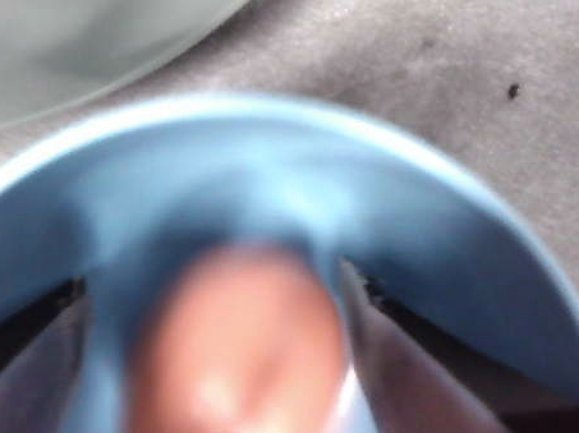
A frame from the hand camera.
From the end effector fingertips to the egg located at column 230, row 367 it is 25 millimeters.
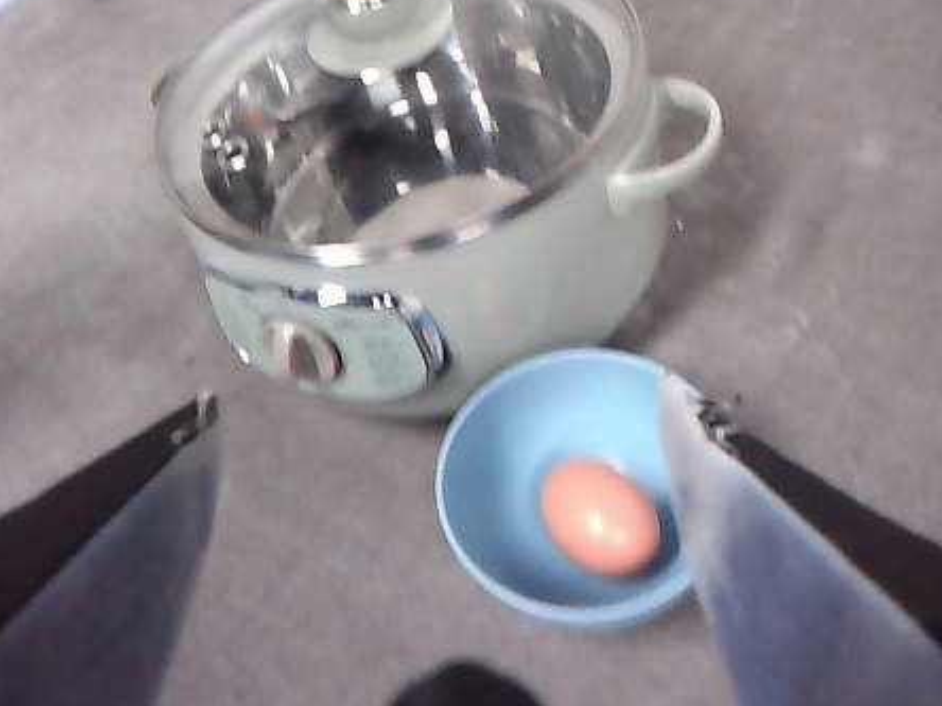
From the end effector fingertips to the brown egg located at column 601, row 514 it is 279 millimeters.
